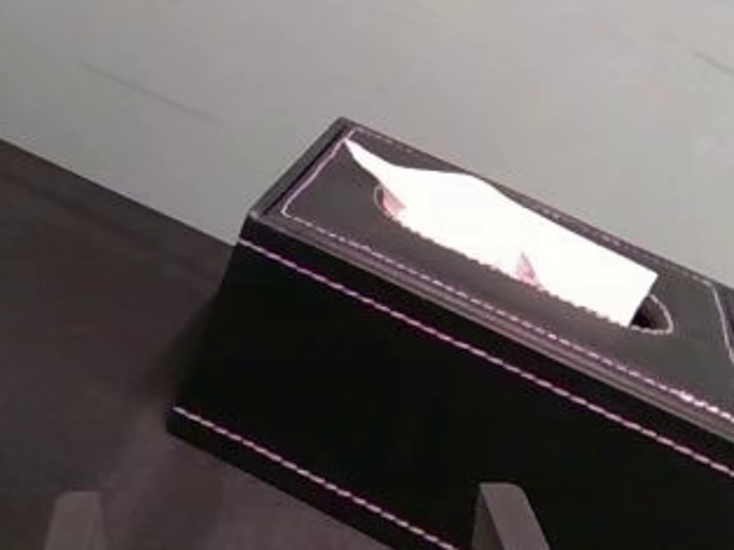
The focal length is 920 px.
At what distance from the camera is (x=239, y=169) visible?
72.8 cm

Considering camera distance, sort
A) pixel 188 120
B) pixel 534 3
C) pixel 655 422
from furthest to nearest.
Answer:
pixel 188 120 > pixel 534 3 > pixel 655 422

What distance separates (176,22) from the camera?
27.16 inches

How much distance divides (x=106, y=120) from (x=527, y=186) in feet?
1.105

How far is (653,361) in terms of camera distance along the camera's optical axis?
12.22 inches

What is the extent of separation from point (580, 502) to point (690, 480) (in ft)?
0.109

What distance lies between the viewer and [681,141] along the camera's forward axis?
25.85 inches

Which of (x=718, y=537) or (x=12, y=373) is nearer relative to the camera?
(x=718, y=537)

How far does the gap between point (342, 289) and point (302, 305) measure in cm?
1.5

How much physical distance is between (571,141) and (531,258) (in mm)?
361

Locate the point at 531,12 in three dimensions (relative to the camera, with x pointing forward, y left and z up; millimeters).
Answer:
(641, -111, 179)

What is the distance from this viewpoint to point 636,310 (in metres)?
0.357

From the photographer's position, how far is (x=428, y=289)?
293mm

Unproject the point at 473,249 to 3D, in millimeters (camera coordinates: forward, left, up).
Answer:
(331, -36, 9)

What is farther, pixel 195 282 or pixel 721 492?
pixel 195 282

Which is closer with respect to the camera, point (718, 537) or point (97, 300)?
point (718, 537)

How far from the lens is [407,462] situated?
1.036 ft

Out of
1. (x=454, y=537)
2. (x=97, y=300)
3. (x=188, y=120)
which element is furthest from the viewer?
(x=188, y=120)

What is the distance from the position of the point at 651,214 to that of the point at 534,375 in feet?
1.384

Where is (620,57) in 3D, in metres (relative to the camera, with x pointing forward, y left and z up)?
(0.642, -0.168, 0.147)

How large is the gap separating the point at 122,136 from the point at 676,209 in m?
0.424

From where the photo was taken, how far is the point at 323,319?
0.986ft

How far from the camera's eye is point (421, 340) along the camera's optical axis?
0.972 feet
